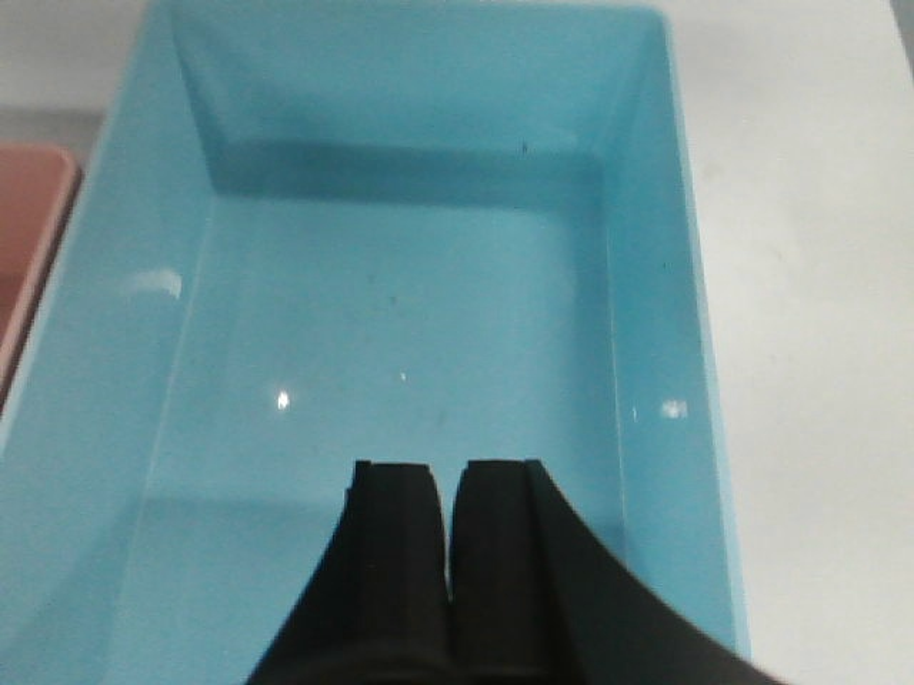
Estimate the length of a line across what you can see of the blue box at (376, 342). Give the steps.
True size ≈ 24.1 cm
Endpoints: (29, 342), (707, 342)
Size in the image = 707 - 29 = 678 px
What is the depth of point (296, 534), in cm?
32.0
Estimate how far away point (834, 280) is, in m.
0.408
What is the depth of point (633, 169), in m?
0.353
